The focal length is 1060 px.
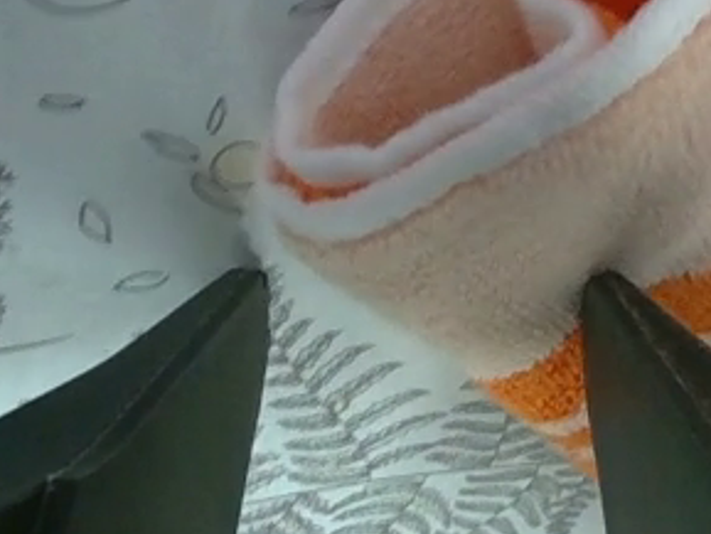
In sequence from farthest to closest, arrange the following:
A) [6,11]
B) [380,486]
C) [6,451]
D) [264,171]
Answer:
1. [380,486]
2. [264,171]
3. [6,11]
4. [6,451]

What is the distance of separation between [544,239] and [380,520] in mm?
87

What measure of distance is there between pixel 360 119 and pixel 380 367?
2.29 inches

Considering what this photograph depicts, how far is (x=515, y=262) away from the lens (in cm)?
13.4

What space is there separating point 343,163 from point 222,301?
2.3cm

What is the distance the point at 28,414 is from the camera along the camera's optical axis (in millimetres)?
98

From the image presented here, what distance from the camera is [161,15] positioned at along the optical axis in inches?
4.78

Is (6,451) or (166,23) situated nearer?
(6,451)

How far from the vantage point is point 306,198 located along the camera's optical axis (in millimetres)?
126

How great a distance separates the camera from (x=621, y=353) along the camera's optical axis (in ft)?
0.389

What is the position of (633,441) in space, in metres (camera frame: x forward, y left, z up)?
(0.110, -0.029, -0.018)

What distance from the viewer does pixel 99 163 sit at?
0.132 m

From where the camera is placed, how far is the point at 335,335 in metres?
0.166

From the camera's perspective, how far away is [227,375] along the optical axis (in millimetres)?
127

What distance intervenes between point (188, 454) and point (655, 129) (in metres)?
0.064

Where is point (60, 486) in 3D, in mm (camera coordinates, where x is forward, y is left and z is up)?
(79, 21, -15)

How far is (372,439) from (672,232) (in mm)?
68

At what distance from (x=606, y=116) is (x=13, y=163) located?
7.0 centimetres

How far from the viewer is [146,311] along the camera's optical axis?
0.492 feet

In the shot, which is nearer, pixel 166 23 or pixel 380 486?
pixel 166 23

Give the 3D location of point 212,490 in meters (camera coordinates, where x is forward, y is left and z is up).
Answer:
(0.121, 0.015, -0.024)

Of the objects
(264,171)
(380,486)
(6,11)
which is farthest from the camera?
(380,486)

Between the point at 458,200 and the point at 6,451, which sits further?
the point at 458,200
